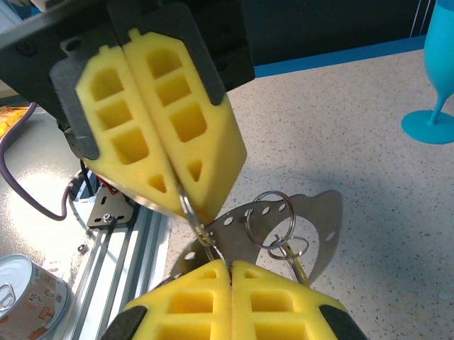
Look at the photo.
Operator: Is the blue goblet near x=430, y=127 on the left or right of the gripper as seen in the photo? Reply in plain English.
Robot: The blue goblet near x=430, y=127 is positioned to the gripper's right.
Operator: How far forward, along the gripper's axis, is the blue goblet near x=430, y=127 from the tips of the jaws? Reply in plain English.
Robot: The blue goblet near x=430, y=127 lies ahead of the gripper tips, along the gripper axis, by 31 cm.
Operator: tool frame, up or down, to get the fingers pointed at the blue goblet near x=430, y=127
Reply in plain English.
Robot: In the gripper's frame, the vertical direction toward the blue goblet near x=430, y=127 is down.
